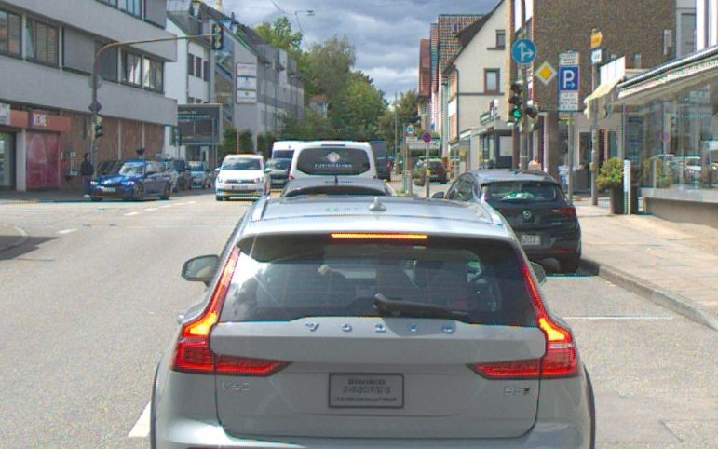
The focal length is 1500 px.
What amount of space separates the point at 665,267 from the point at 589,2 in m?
33.1

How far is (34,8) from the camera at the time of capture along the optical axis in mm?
62188

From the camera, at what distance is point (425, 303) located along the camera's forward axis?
24.4ft

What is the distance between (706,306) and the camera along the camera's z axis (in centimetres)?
1618

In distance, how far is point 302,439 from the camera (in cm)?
562

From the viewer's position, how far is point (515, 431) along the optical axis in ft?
18.6

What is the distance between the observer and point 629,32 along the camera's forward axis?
52.9m

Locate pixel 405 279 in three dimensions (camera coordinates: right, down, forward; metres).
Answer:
(0.23, 0.26, 7.34)

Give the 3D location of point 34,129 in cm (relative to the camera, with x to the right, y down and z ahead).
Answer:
(-1356, -380, 6313)

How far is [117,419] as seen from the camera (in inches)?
393

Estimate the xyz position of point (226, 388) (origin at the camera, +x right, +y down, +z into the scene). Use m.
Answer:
(-0.50, 0.59, 5.71)

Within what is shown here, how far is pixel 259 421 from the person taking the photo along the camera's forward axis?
5642 millimetres

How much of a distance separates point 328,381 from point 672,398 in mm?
5787

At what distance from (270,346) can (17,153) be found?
5904cm

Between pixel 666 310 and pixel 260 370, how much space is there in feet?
38.8

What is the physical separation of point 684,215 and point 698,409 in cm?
2054

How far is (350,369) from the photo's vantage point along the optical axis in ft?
18.6
